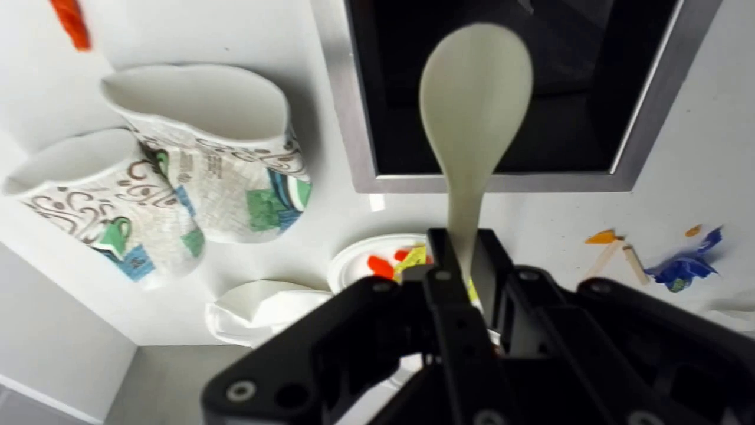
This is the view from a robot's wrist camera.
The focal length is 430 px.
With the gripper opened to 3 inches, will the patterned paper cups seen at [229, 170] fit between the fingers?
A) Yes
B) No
B
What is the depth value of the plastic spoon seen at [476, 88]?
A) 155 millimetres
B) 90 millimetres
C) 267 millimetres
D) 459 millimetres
A
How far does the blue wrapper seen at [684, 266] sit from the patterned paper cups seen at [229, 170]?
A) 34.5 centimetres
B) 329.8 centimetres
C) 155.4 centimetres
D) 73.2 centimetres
A
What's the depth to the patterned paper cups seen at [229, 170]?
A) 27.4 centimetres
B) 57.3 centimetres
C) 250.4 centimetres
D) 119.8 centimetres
A
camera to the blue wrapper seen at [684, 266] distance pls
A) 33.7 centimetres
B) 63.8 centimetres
A
